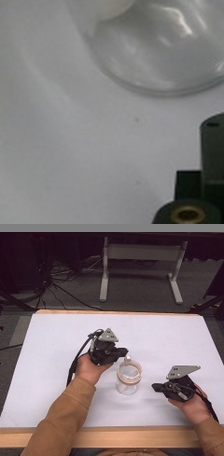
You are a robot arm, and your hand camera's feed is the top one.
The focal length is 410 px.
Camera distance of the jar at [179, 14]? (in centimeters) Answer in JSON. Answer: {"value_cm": 18.7}
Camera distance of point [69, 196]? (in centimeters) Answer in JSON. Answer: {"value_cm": 15.6}
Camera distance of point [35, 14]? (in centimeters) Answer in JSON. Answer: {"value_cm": 20.3}
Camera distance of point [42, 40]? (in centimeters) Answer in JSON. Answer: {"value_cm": 19.4}
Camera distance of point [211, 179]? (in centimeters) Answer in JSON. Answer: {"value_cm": 7.5}
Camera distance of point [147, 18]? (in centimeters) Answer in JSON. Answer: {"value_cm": 18.9}
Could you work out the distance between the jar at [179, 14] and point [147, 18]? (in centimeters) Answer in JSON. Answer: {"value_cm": 1.5}
